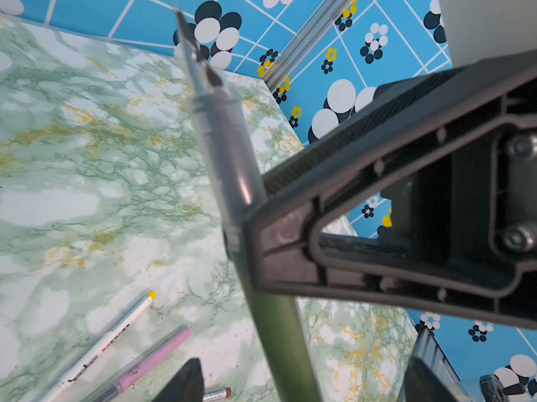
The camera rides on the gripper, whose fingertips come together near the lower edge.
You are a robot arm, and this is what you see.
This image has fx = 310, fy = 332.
Tell me whether the white printed pen at pixel (144, 301) sits left of the fingers.
(a) Yes (b) No
-> (a)
Does the TCP fall short of the white printed pen at pixel (144, 301) after 11 cm along its heading?
(a) Yes (b) No
-> (a)
